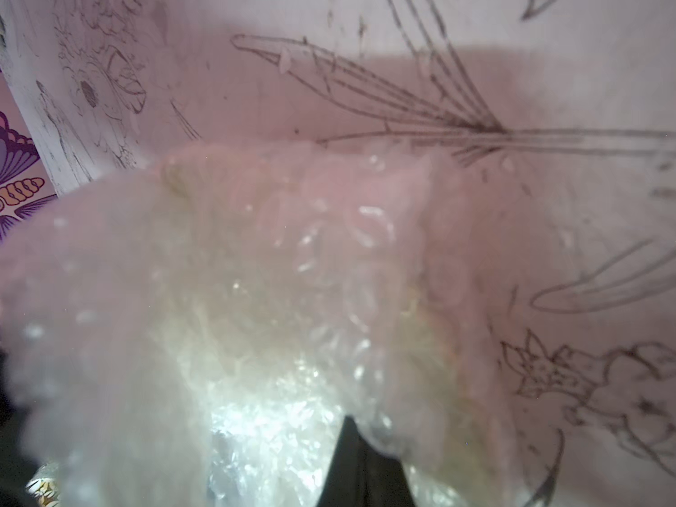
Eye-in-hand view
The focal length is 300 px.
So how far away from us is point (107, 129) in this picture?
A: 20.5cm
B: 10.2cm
A
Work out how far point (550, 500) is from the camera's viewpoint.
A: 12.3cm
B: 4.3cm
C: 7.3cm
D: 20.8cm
C
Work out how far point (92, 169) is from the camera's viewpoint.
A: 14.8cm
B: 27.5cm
B
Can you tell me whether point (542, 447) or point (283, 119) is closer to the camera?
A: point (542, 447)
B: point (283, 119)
A
